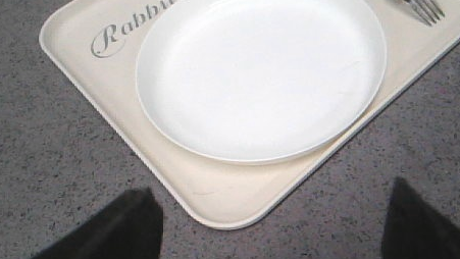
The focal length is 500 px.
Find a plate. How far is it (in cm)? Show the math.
Pixel: (263, 63)
Endpoints: (137, 66), (385, 66)
Size in pixels = 385 - 137 = 248 px
Actual size: about 18.1 cm
Depth = focal length * actual size / size in pixels = 500 * 18.1 / 248 = 36.5 cm
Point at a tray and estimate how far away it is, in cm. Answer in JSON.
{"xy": [93, 37], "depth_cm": 42.4}
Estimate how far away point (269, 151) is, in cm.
33.2
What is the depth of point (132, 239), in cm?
10.0
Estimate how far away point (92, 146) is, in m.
0.361
